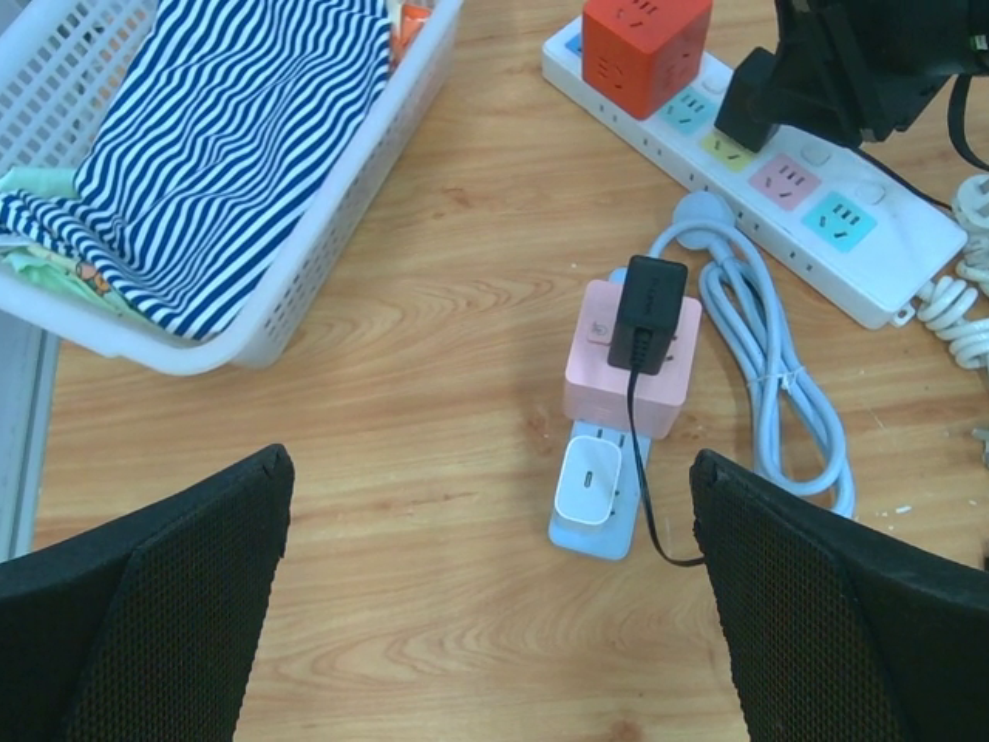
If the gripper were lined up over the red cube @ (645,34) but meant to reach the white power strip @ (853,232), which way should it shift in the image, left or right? right
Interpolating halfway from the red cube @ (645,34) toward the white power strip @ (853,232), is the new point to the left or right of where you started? right
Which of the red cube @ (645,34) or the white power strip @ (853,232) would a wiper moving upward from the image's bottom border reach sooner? the white power strip
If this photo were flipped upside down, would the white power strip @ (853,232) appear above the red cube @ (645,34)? yes
